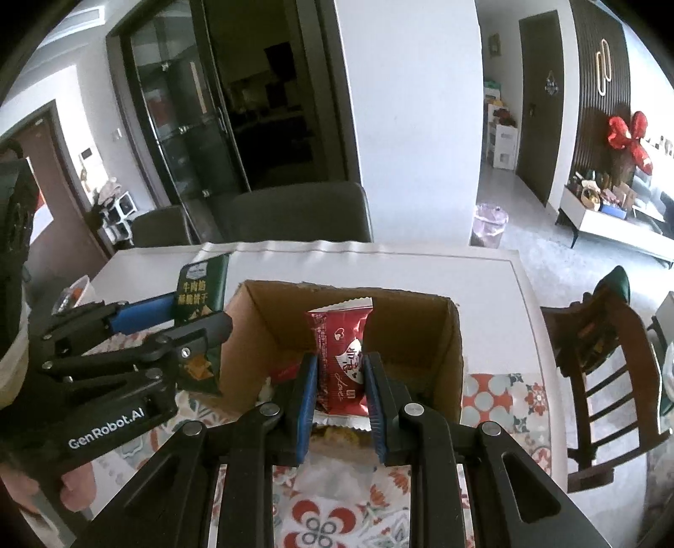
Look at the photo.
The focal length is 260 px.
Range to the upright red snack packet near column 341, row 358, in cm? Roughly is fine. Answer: 11
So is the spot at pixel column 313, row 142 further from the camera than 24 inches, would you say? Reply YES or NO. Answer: YES
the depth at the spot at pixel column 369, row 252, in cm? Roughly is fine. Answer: 54
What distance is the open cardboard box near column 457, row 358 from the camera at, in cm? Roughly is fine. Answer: 19
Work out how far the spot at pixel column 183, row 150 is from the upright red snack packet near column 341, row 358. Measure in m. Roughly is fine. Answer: 1.88
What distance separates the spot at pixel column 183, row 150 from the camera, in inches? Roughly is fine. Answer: 52
